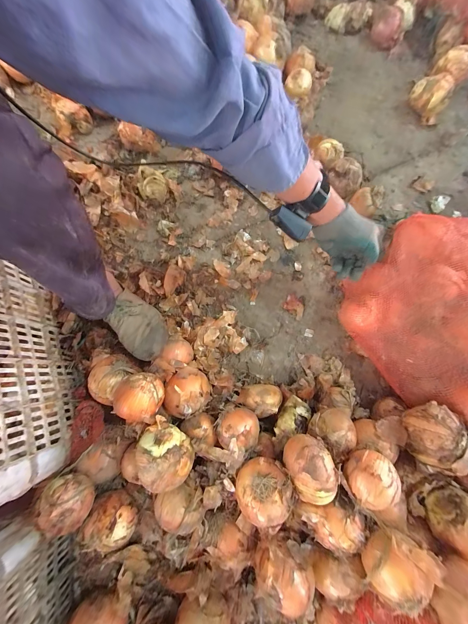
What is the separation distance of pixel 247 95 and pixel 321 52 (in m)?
0.866

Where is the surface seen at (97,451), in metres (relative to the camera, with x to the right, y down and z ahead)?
(-0.268, 0.274, 0.444)

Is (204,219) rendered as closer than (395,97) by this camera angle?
Yes

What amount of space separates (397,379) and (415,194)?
0.538 m

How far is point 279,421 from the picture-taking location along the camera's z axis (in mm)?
492

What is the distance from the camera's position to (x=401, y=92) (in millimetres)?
777

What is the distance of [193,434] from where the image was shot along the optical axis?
0.461 meters

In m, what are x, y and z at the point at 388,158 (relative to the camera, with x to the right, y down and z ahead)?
(0.445, -0.442, 0.714)

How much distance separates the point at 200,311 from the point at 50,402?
36.4 cm

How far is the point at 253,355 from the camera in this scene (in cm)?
59.2

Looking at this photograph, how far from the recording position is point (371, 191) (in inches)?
24.33

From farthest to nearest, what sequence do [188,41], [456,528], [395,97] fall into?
1. [395,97]
2. [456,528]
3. [188,41]

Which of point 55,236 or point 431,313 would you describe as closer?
point 55,236

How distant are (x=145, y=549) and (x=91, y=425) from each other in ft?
0.981

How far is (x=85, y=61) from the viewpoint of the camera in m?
0.169

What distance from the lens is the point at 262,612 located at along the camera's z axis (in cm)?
45.9

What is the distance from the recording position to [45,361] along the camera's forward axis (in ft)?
1.563

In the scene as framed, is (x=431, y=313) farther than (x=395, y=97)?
No

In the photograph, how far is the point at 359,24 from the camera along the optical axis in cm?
81.1

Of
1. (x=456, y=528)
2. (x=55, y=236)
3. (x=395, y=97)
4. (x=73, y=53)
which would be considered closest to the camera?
(x=73, y=53)

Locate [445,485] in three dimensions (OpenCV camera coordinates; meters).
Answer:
(0.371, 0.307, 0.416)

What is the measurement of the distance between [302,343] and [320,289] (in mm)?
152

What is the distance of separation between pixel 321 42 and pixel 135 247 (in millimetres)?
912
